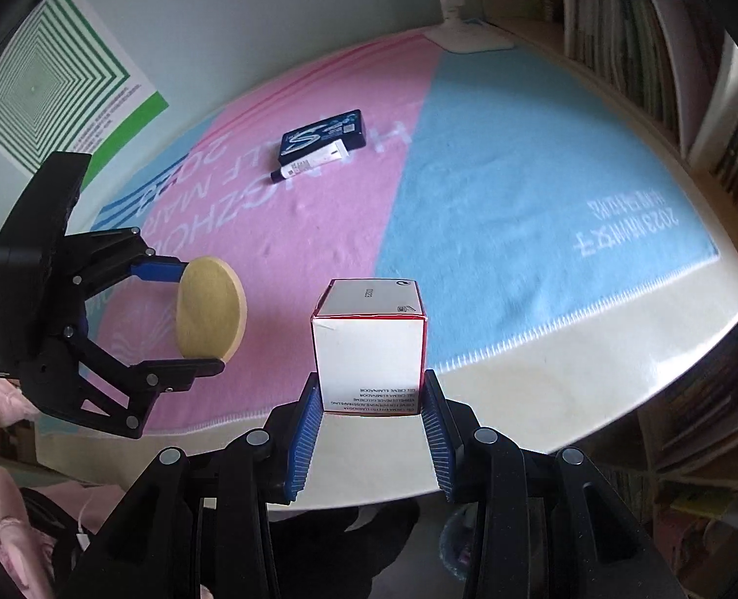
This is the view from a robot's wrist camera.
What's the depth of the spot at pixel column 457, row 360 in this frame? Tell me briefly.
168 millimetres or so.

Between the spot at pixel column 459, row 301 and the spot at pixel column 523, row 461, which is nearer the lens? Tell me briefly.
It's the spot at pixel column 523, row 461.

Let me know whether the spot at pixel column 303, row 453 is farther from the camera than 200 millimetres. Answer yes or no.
no

